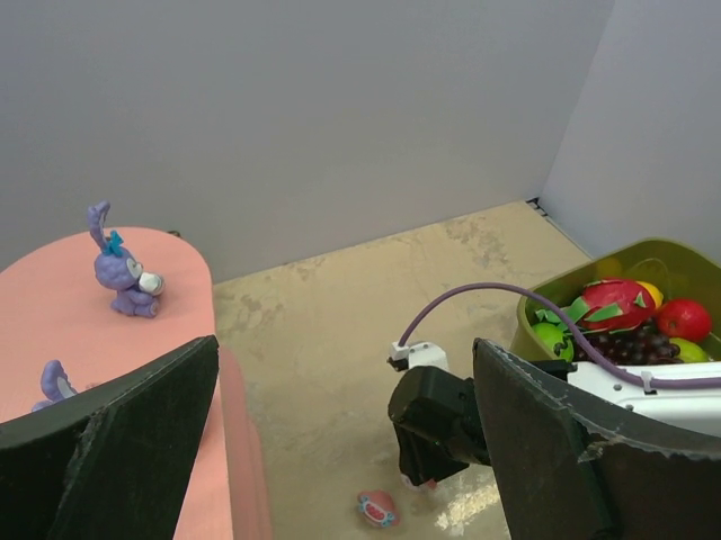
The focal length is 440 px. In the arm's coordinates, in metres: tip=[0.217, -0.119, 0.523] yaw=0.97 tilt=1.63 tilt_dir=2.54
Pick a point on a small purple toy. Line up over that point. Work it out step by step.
Small purple toy: at (118, 272)
Going straight down, the gripper lands: below the image
Error right in the image ≈ -0.167 m
Error up in the image ≈ 0.139 m
Image right, in the arm's axes = (cos(yaw), sin(yaw)) = (cos(0.97), sin(0.97)) = (0.565, 0.825)
Image up, in the arm's axes = (-sin(yaw), cos(yaw)) = (-0.825, 0.565)
Move = error right × image right + error up × image up = -0.167 × (0.565, 0.825) + 0.139 × (-0.825, 0.565) = (-0.209, -0.059) m
New position = tip + move = (0.217, -0.119) + (-0.209, -0.059) = (0.008, -0.178) m
Distance to move = √((-0.209)² + (-0.059)²) = 0.217 m
Lined up before the move (within 0.02 m)? 0.217 ≥ 0.02, so no
